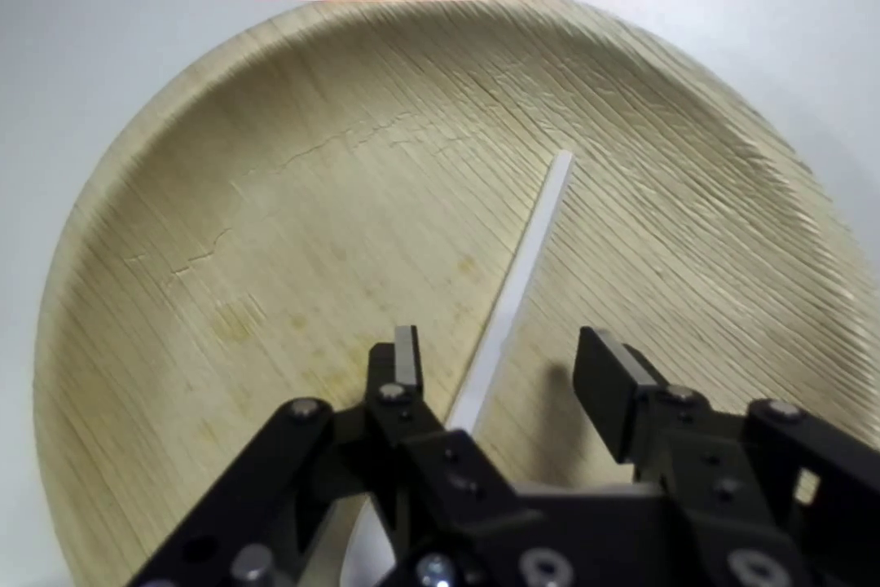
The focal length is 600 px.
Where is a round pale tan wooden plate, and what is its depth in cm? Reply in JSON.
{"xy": [301, 210], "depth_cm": 19.4}
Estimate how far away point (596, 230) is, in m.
0.19
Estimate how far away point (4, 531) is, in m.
0.21
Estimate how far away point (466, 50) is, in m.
0.18
